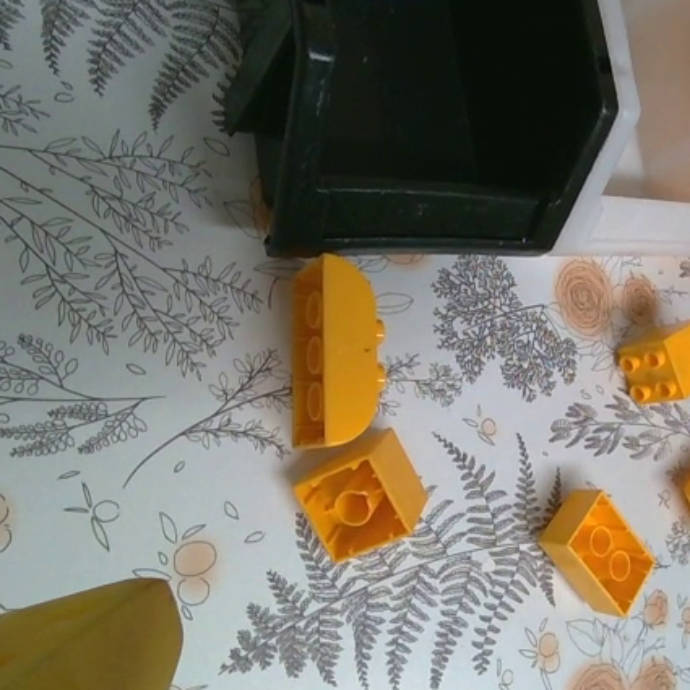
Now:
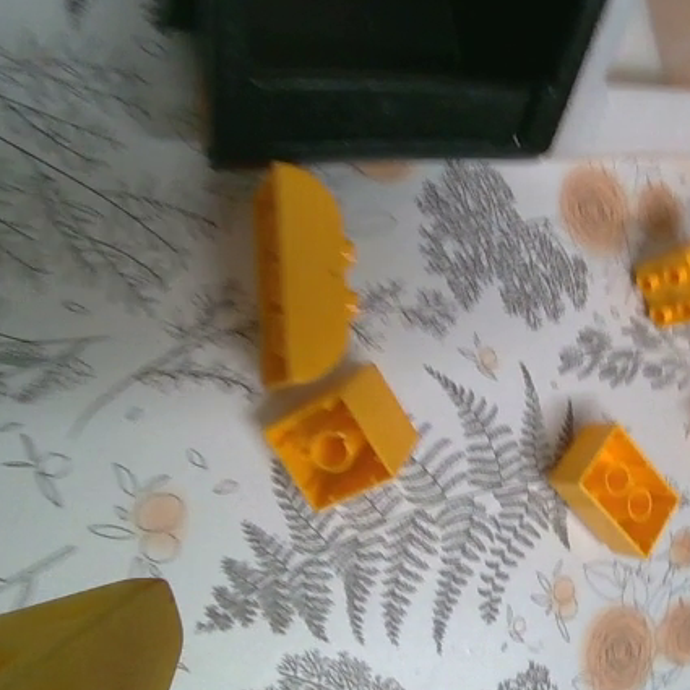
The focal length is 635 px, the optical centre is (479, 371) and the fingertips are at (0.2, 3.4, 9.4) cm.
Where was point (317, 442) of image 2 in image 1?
[341, 499]
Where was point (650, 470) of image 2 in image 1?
[629, 534]
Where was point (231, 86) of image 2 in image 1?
[296, 190]
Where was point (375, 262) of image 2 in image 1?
[395, 337]
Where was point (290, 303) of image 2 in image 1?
[328, 374]
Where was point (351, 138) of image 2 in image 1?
[388, 234]
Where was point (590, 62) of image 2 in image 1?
[591, 179]
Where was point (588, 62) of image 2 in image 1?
[590, 179]
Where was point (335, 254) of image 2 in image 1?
[371, 334]
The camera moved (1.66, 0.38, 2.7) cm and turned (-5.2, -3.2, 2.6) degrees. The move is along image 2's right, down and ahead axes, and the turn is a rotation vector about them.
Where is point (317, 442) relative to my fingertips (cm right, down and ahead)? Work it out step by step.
Match in image 1: (341, 499)
Lens distortion: small
With the camera's turn undone = (341, 499) rotated by (5.2, 3.2, -2.6) degrees = (384, 444)
Disparity in x = 384 − 317 = 67 px
Pixels from centre = 384 − 479 = -95 px
Depth = (focal length × move right − pixels from centre × move ahead) ÷ disparity = (635 × 1.66 − (-95) × 2.7) ÷ 67 = (1054.1 − (-256.5)) ÷ 67 = 1310.6 ÷ 67 = 19.6 cm
Right of the camera = (x − centre x) × depth ÷ focal length = (317 − 479) × 19.6 ÷ 635 = -5.0 cm
Down from the camera = (y − centre y) × depth ÷ focal length = (442 − 371) × 19.6 ÷ 635 = 2.2 cm
Offset = (right, down, depth) − fingertips = (-5.0, 2.2, 19.6) − (0.2, 3.4, 9.4) = (-5.2, -1.2, 10.2) cm
Between the fingers? no
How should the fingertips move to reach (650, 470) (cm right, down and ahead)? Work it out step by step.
Match in image 1: (629, 534)
Lens distortion: small
With the camera's turn undone = (629, 534) rotated by (5.2, 3.2, -2.6) degrees = (670, 468)
Disparity in x = 670 − 650 = 20 px
Pixels from centre = 670 − 479 = 191 px
Depth = (focal length × move right − pixels from centre × move ahead) ÷ disparity = (635 × 1.66 − 191 × 2.7) ÷ 20 = (1054.1 − 515.7) ÷ 20 = 538.4 ÷ 20 = 26.9 cm
Right of the camera = (x − centre x) × depth ÷ focal length = (650 − 479) × 26.9 ÷ 635 = 7.2 cm
Down from the camera = (y − centre y) × depth ÷ focal length = (470 − 371) × 26.9 ÷ 635 = 4.2 cm
Offset = (right, down, depth) − fingertips = (7.2, 4.2, 26.9) − (0.2, 3.4, 9.4) = (7.0, 0.8, 17.5) cm
Between the fingers? no
